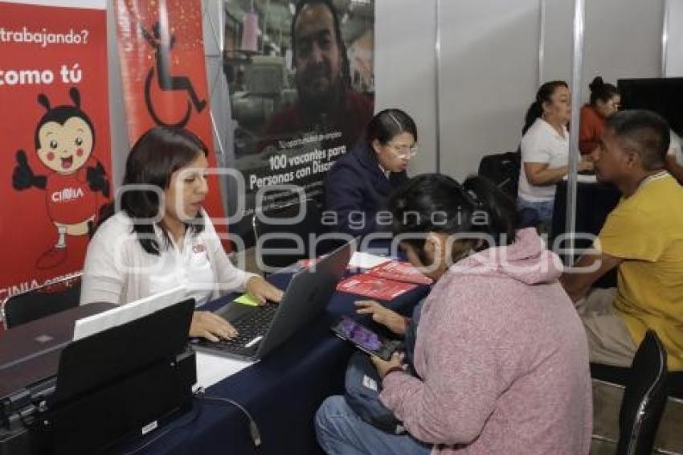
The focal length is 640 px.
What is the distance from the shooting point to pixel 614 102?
15.2 ft

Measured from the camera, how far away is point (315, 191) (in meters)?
4.37

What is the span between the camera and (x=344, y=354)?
161cm

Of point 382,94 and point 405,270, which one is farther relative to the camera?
point 382,94

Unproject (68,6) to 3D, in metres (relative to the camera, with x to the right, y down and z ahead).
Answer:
(-1.08, -0.88, 2.53)

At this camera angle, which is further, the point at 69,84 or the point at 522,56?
the point at 522,56

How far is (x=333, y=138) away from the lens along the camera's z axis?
4547mm

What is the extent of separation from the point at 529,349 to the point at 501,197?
0.33m

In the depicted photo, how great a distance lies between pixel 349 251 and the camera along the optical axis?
1748 millimetres

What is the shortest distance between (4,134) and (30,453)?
1.65 meters

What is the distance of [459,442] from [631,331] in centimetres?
111

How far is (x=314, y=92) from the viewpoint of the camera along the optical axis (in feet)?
14.1

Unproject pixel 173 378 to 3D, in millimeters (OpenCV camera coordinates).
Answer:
(-302, 271, 1143)

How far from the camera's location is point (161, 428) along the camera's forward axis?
1.14m

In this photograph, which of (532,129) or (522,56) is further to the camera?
(522,56)

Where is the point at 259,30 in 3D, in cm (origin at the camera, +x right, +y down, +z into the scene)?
(-48, -115, 372)

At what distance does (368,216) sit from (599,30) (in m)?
3.34

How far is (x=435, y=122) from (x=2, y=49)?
153 inches

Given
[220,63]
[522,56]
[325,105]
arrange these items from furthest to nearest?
1. [522,56]
2. [325,105]
3. [220,63]

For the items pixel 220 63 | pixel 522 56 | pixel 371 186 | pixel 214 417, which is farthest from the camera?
pixel 522 56

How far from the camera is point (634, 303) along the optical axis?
209 centimetres

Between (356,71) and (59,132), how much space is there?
2770 millimetres

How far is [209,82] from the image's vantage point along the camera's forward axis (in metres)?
3.48
